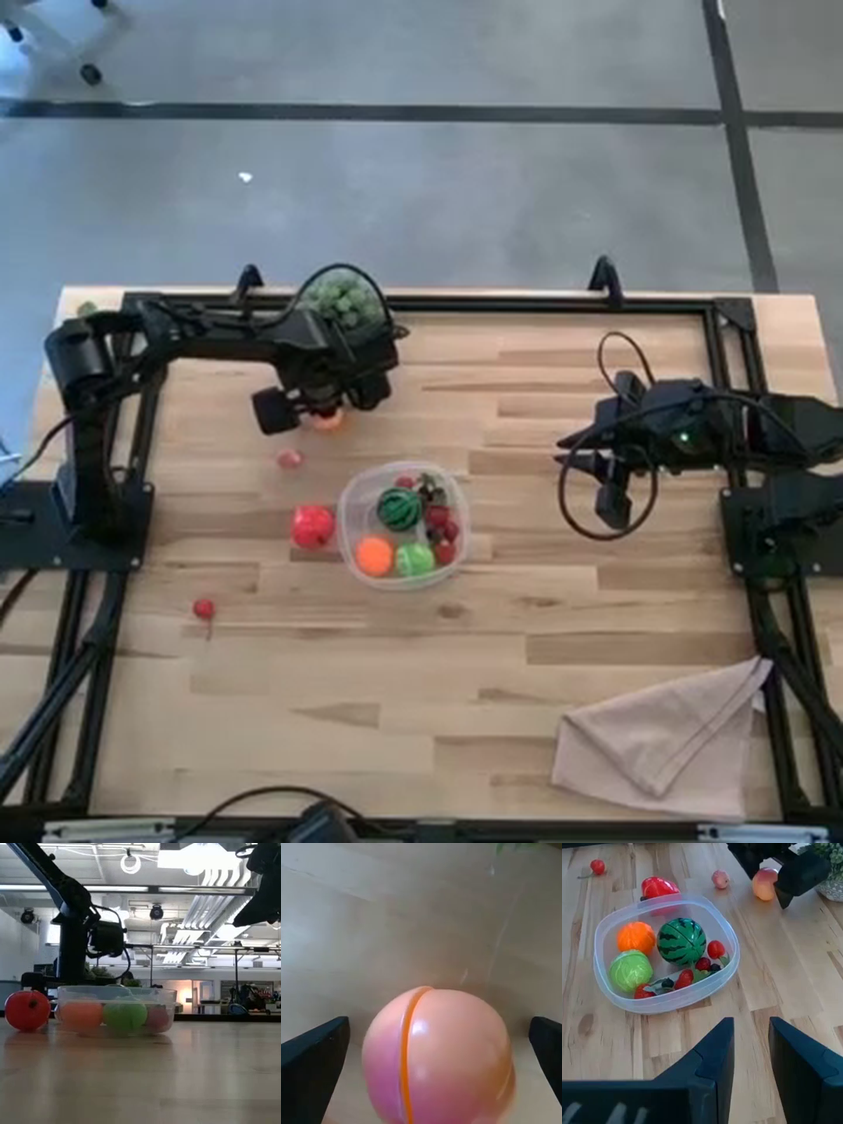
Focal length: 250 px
How far from the camera would you say point [649, 1060] is? Use cm. Round it. Answer in a sentence.
Answer:
Looking through the camera, point [649, 1060] is about 29 cm away.
How far from the camera would you say point [600, 1084] is? Use cm. Round it. Answer in a sentence.
Answer:
Looking through the camera, point [600, 1084] is about 4 cm away.
How far from the camera would you say point [667, 1021] is? Use cm. Round it. Answer in a sentence.
Answer:
Looking through the camera, point [667, 1021] is about 31 cm away.
How far from the camera would you say point [759, 930] is? Use cm. Round it. Answer in a sentence.
Answer:
Looking through the camera, point [759, 930] is about 39 cm away.
